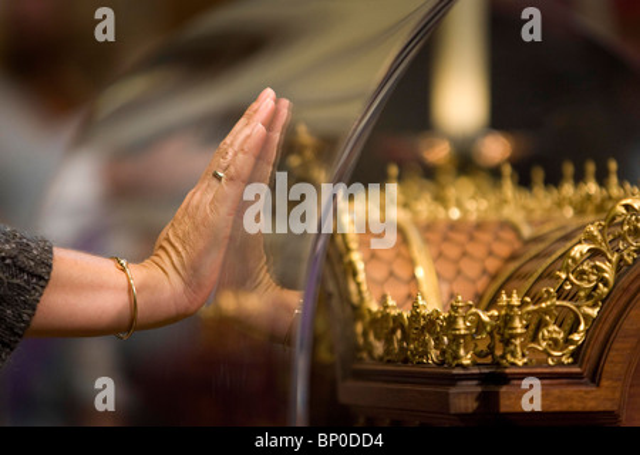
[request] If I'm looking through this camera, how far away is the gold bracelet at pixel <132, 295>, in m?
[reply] 1.026 meters.
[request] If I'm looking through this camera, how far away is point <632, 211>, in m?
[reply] 1.137 meters.
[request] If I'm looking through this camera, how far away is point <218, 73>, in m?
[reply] 1.137 meters.
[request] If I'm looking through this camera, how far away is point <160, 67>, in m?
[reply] 1.213 meters.
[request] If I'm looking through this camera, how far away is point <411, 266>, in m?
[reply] 1.383 meters.
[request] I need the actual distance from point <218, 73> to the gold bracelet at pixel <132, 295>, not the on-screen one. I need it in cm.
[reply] 22.5 centimeters.
